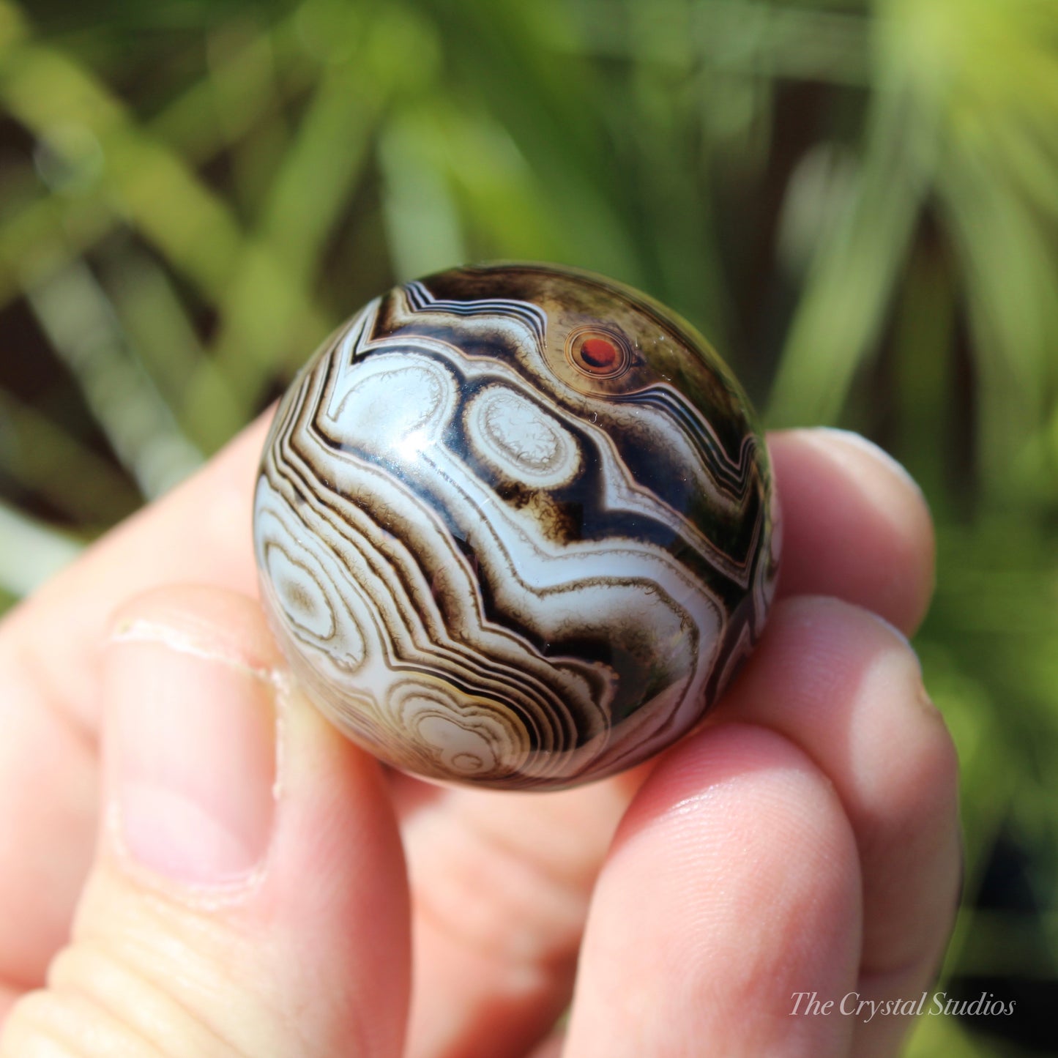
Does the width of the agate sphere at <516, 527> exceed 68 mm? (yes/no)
No.
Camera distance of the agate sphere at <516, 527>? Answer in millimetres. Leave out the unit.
97
